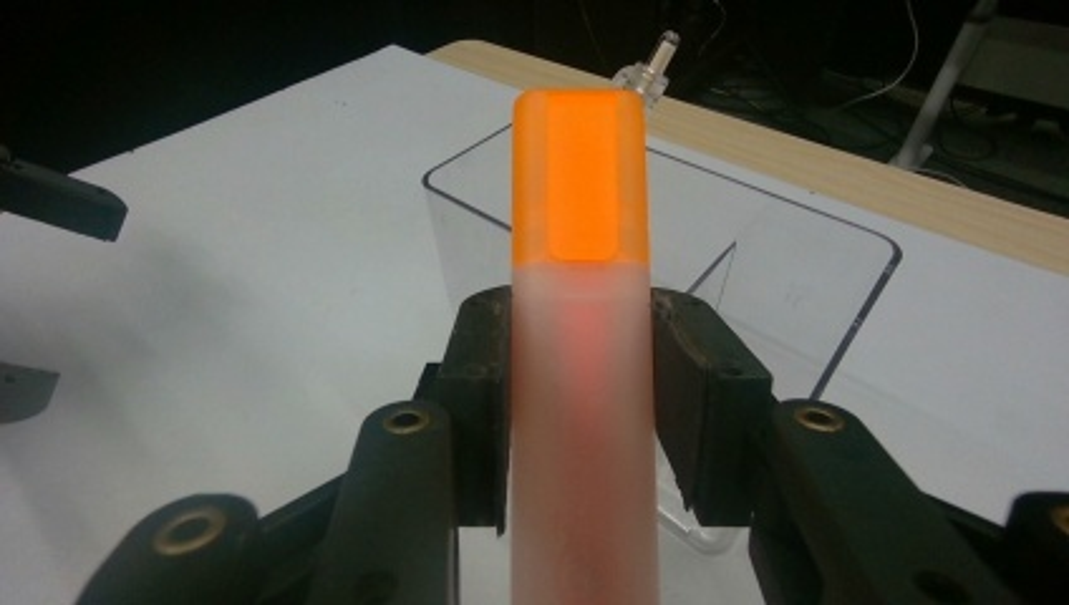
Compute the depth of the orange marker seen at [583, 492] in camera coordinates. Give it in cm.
8.6 centimetres
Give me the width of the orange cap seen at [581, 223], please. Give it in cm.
2.3 centimetres
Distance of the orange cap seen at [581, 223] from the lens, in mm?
93 millimetres
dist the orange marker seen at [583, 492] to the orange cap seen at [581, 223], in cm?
4.4 centimetres
